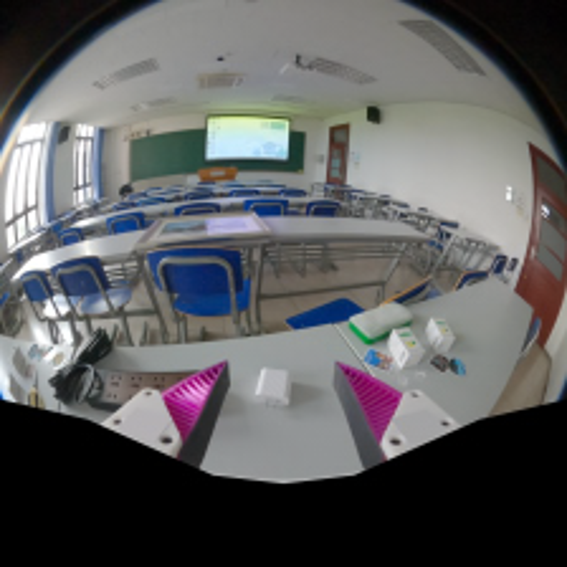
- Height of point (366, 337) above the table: 2 centimeters
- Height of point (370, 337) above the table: 2 centimeters
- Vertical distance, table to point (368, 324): 3 centimeters
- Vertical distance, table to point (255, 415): 0 centimeters
